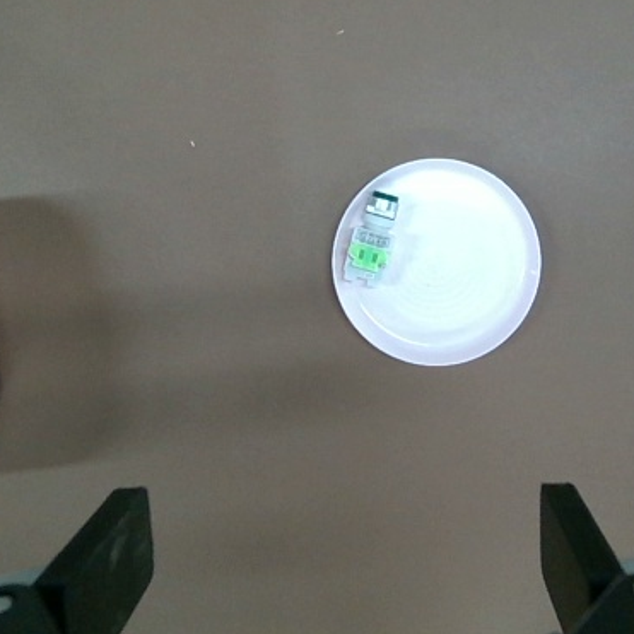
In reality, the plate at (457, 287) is 19 cm wide.
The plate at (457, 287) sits 60 cm from the camera.
